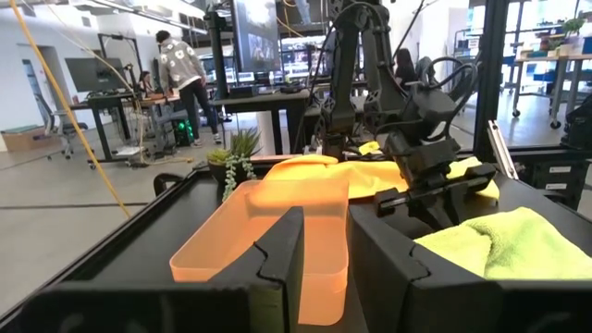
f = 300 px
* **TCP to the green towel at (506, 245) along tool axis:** 19.9 centimeters
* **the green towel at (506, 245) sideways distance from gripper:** 23.1 centimeters right
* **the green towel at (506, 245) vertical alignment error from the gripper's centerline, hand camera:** 14.6 centimeters down
